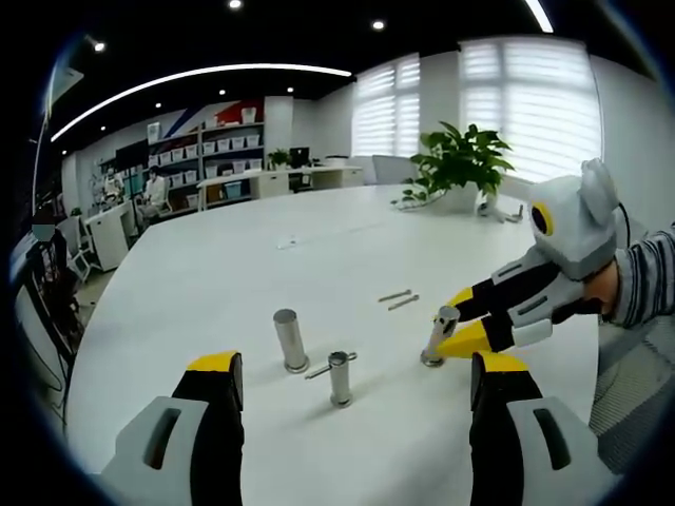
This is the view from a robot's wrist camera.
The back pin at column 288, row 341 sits 0.173 m from the camera.
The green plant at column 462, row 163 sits 0.693 m from the camera.
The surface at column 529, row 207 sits 0.131 m from the camera.
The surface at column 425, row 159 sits 0.745 m from the camera.
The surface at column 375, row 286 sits 0.331 m from the camera.
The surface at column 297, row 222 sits 0.609 m from the camera.
